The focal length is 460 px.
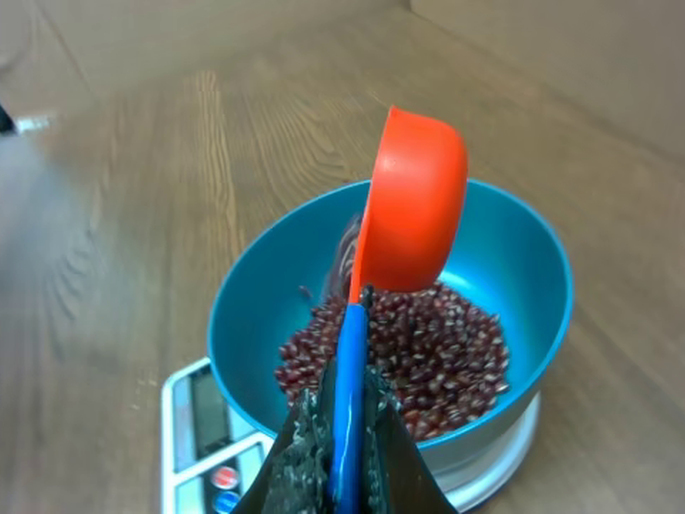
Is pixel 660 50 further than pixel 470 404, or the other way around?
pixel 660 50

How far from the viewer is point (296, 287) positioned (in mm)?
279

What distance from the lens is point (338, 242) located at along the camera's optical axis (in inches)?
11.36

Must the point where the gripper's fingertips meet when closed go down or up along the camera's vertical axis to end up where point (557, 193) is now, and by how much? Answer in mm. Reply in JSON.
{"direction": "up", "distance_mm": 88}

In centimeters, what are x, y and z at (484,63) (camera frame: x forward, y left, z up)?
(61.6, -19.2, 26.1)

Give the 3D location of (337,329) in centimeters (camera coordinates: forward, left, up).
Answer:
(26.1, 0.3, -4.0)

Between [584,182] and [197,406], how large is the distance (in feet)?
1.150

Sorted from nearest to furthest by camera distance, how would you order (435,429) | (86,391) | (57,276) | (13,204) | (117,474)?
(435,429) < (117,474) < (86,391) < (57,276) < (13,204)

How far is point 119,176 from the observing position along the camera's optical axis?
0.621m

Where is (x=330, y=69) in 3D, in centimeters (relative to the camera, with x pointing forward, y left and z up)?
(73.2, 1.9, 29.7)

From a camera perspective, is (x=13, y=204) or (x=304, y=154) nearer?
(x=304, y=154)

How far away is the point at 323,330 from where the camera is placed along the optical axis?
264 mm

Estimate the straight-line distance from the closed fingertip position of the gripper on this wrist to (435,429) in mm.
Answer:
131

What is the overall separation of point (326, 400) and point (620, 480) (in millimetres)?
213

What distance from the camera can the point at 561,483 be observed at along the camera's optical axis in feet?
0.741

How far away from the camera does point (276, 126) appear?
61.8 centimetres

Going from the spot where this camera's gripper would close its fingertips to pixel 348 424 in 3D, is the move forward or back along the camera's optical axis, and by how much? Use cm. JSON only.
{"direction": "back", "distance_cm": 1.8}

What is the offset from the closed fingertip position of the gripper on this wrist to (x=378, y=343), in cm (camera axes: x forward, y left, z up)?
(15.3, -1.6, -1.2)

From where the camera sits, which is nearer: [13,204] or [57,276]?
[57,276]

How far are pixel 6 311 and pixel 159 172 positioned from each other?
0.236 metres

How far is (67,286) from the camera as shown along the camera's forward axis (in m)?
0.462

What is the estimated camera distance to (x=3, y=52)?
798mm

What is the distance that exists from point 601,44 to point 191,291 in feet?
1.434

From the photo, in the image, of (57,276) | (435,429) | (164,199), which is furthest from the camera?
(164,199)

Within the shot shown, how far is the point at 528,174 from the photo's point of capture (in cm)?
41.3

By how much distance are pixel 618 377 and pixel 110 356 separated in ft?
1.182

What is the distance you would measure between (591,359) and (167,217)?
428mm
